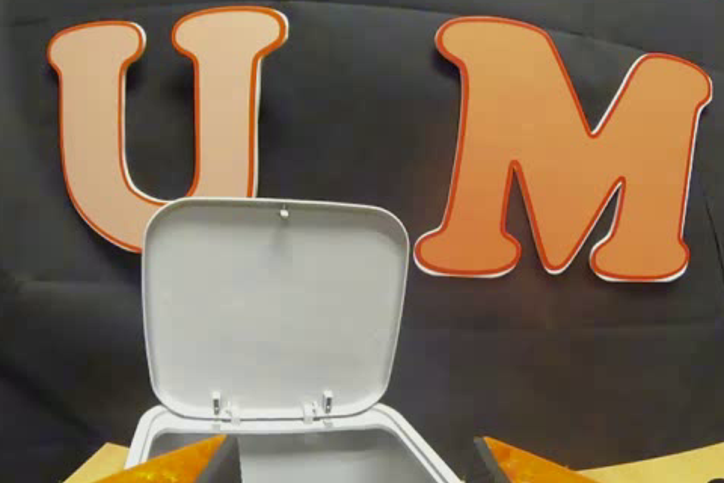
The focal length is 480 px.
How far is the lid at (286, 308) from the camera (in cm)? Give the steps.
Physical size: about 20.9 cm
Edge pixels: (144, 308), (400, 308)
Apparent size = 400 - 144 = 256 px
Distance from the camera = focal length * physical size / apparent size = 480 * 20.9 / 256 = 39.2 cm
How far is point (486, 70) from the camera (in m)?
0.493
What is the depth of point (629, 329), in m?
0.559
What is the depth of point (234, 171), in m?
0.517
